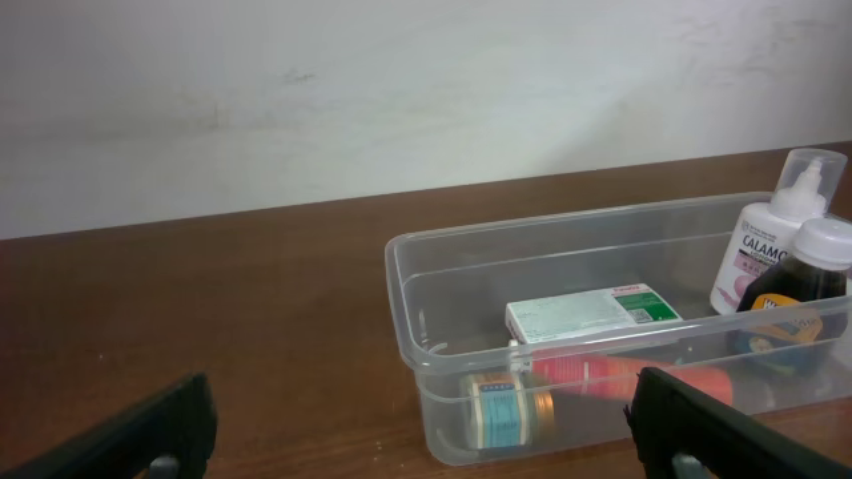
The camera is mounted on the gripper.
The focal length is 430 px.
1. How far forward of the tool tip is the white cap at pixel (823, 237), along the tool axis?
roughly 6.2 in
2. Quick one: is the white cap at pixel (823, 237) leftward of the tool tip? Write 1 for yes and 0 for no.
0
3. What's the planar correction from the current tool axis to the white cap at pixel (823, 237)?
9.3 in right / 1.5 in down
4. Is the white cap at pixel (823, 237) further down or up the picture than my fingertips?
up
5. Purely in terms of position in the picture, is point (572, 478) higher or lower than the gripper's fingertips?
lower
